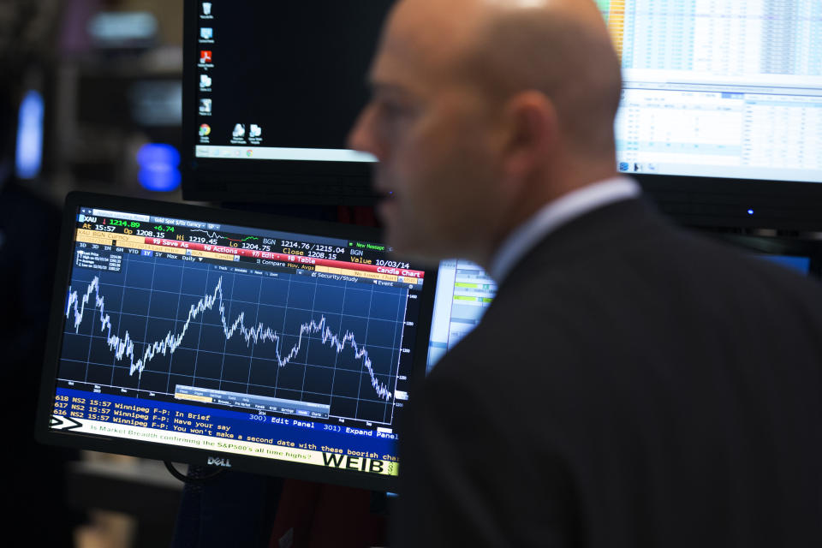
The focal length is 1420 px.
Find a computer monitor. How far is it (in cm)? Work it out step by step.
Position in the image: (232, 341)
Edges: (54, 313), (424, 368)
Size in pixels = √((424 - 54)² + (368 - 313)²) = 374 px
Real size ≈ 45.6 cm
Depth = focal length × real size / size in pixels = 1420 × 45.6 / 374 = 173.1 cm
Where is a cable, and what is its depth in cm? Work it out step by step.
Position in the image: (190, 478)
Edges: (166, 468), (224, 473)
Size in pixels = √((224 - 166)² + (473 - 468)²) = 58 px
Real size ≈ 7.4 cm
Depth = focal length × real size / size in pixels = 1420 × 7.4 / 58 = 181.2 cm
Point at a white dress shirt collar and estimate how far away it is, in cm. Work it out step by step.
Position in the image: (558, 219)
Edges: (488, 272), (628, 178)
Size in pixels = √((628 - 488)² + (272 - 178)²) = 169 px
Real size ≈ 14.6 cm
Depth = focal length × real size / size in pixels = 1420 × 14.6 / 169 = 122.7 cm
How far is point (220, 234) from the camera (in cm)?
173.3
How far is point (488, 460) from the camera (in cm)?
111.8
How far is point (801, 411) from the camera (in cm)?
119.0
